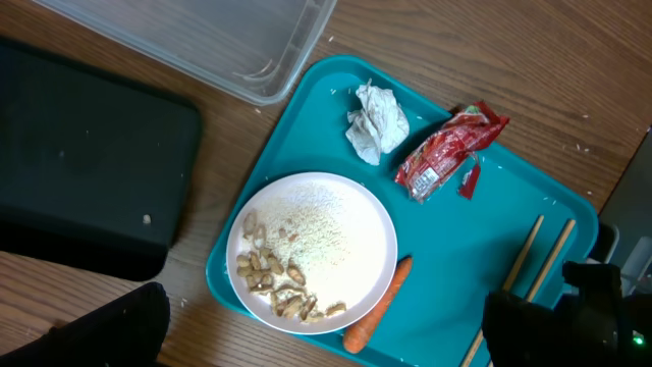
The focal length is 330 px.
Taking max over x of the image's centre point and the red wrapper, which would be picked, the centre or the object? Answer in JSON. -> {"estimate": "the object"}
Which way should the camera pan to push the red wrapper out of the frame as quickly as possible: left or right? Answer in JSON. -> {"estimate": "left"}
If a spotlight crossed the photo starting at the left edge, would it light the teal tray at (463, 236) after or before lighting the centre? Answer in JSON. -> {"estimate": "after"}
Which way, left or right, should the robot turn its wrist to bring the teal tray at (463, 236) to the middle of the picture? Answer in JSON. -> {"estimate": "right"}
